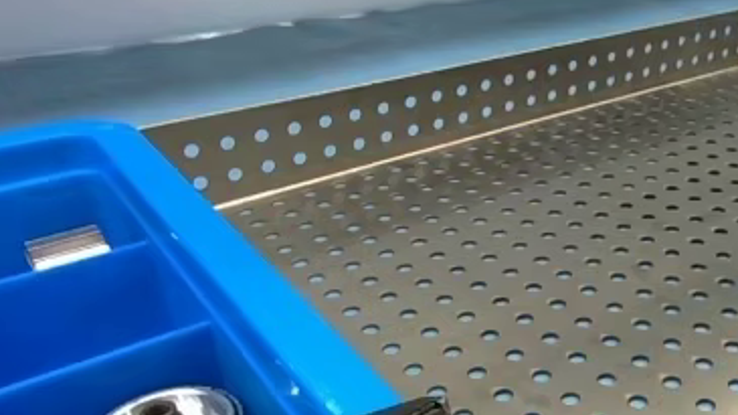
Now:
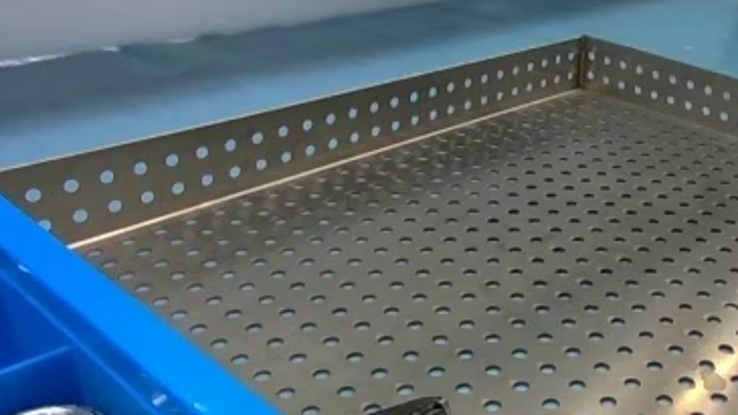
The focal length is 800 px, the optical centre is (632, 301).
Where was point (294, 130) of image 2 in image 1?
[447, 95]
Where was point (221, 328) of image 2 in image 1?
[355, 296]
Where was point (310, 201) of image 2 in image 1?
[459, 169]
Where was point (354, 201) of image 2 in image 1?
[504, 171]
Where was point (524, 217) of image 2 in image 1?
[684, 195]
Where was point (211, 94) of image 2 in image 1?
[371, 64]
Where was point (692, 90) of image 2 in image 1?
out of view
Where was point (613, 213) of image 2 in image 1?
out of view
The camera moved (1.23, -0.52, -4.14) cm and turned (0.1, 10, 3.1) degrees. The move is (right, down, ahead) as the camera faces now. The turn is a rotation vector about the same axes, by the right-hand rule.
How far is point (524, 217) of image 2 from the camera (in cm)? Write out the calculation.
In image 1: (684, 195)
Lens distortion: small
With the camera's turn undone = (684, 195) rotated by (-0.1, -10, -3.1) degrees = (538, 197)
Disparity in y = 197 - 217 = -20 px
Pixels from centre = 197 - 301 = -104 px
Depth = (focal length * move down - pixels from centre * move ahead) / disparity = (800 * (-0.52) - (-104) * (-4.14)) / (-20) = (-416 - 430.56) / (-20) = -846.56 / (-20) = 42.3 cm
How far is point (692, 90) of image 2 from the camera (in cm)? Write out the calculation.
In image 1: out of view, so can't triangulate
Depth ~ 53.9 cm
